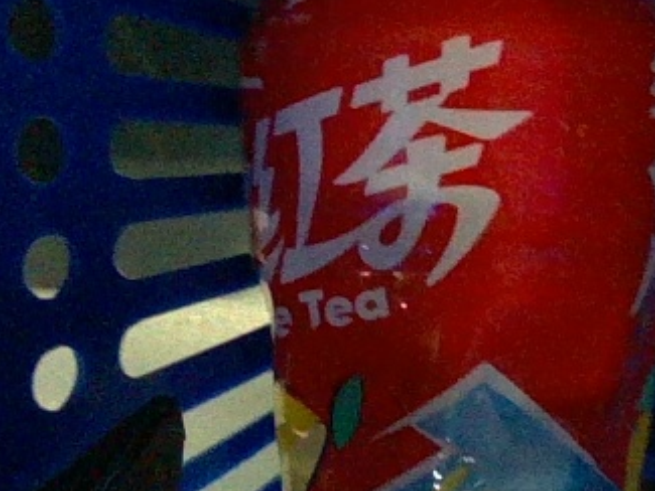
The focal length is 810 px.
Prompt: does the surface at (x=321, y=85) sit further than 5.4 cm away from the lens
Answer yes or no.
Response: yes

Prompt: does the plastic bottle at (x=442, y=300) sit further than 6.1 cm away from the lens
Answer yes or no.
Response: yes

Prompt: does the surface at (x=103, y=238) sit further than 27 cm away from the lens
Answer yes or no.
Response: no

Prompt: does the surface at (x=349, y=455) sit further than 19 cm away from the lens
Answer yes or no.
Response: no

